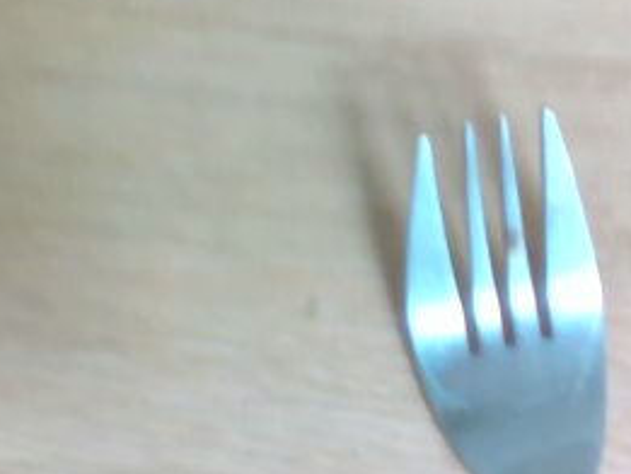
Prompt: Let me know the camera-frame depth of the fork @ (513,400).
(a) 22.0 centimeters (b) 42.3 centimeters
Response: (a)

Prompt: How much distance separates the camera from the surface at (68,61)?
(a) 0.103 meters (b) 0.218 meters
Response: (b)

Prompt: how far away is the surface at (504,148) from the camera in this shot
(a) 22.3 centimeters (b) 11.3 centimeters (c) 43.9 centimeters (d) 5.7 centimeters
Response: (a)

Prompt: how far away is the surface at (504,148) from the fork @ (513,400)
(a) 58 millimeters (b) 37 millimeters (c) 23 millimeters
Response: (b)

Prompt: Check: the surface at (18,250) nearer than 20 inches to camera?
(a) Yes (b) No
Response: (a)

